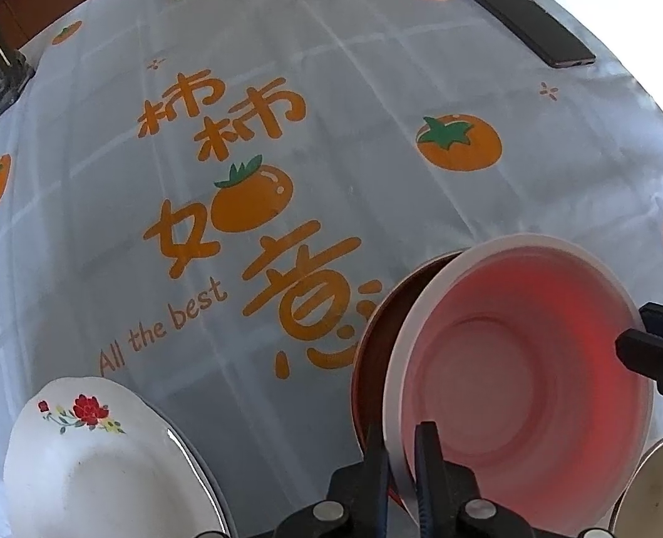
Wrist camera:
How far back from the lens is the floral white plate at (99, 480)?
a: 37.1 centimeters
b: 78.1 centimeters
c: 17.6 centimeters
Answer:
c
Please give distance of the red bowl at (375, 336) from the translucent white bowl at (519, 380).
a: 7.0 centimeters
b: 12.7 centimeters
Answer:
a
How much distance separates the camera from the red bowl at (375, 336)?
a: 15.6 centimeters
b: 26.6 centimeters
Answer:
a
